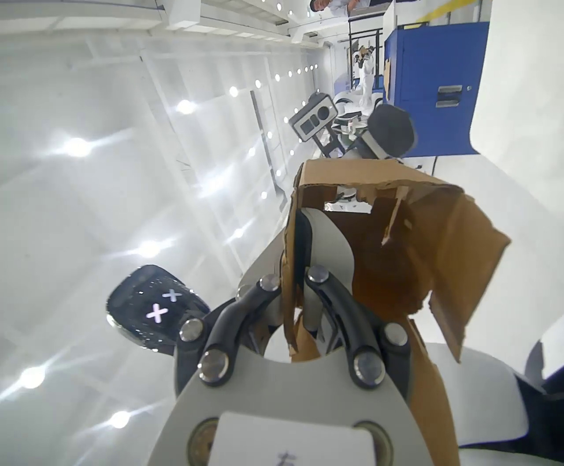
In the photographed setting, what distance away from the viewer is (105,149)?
9.046 feet

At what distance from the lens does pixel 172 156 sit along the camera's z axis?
3.52m

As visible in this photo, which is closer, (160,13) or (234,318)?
(234,318)

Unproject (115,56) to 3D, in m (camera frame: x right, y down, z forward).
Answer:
(-2.611, -2.381, 2.775)

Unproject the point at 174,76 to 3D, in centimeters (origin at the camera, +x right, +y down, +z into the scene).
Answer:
(-208.2, -250.6, 351.2)

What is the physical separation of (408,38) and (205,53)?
457.3 cm

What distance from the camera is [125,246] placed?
296.8 cm

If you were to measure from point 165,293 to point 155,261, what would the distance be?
345.7 centimetres

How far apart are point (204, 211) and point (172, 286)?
3.85 meters

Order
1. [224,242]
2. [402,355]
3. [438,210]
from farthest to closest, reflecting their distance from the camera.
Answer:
[224,242]
[438,210]
[402,355]

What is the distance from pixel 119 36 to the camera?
9.193 ft

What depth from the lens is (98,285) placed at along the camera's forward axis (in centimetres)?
267.8

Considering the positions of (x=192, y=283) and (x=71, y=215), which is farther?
(x=192, y=283)

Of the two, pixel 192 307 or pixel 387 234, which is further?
pixel 192 307

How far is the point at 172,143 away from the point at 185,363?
4254 millimetres

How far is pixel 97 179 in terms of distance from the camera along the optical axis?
2.69 meters

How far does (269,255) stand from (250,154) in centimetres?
546.5

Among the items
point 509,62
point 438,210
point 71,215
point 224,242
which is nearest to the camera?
point 438,210

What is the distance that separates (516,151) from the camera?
407 millimetres

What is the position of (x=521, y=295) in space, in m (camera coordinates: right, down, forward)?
(1.354, 0.450, 1.196)

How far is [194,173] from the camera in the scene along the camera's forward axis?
12.709ft

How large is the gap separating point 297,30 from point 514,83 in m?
7.14

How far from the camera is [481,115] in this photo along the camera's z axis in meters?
0.53
